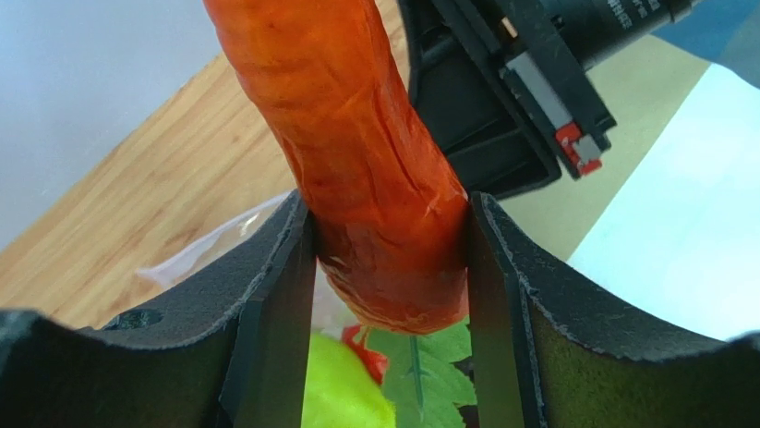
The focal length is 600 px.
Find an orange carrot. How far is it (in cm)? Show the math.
Position in the image: (333, 60)
Endpoints: (240, 83), (381, 18)
Span in pixels = sqrt((381 - 240)**2 + (83 - 18)**2) = 155 px
True span ~ 2.9 cm
Depth = focal length * true span / span in pixels = 600 * 2.9 / 155 = 11.2 cm
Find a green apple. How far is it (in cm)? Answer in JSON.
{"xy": [347, 407], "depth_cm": 33.3}
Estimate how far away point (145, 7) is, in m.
0.564
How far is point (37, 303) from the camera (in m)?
0.548
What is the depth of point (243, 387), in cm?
6.8
